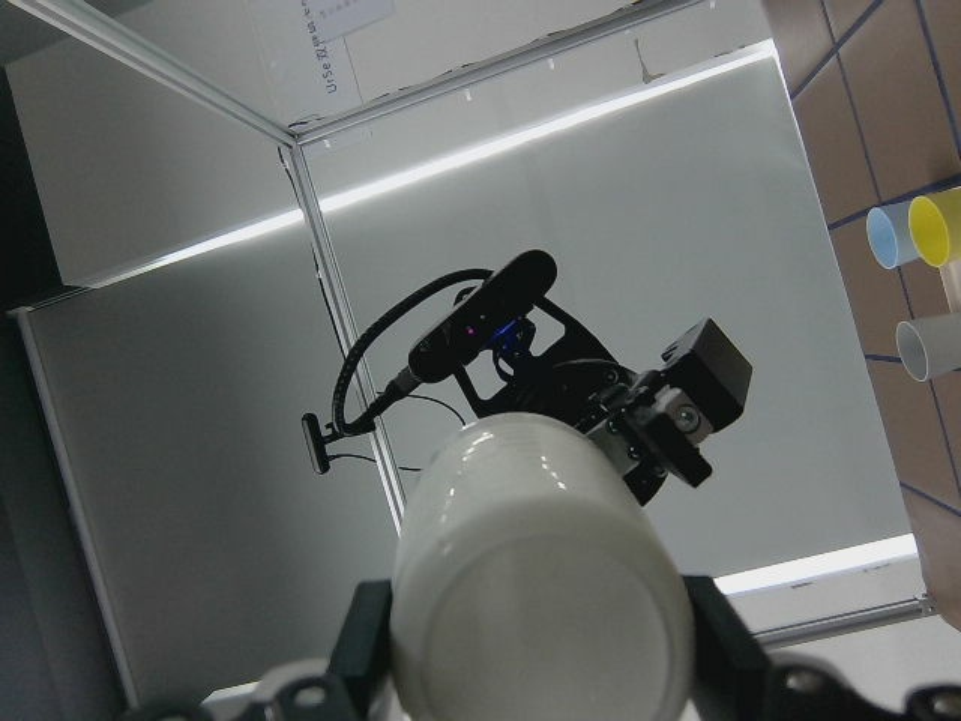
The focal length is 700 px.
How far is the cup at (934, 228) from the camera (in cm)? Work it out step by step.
True span ~ 7.7 cm
Opposite edges: (934, 194), (934, 266)
Span in pixels = 266 - 194 = 72 px
Distance from the camera = focal length * true span / span in pixels = 700 * 7.7 / 72 = 74.9 cm
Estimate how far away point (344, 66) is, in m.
2.553
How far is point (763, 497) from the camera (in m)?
2.414
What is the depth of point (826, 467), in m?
2.372
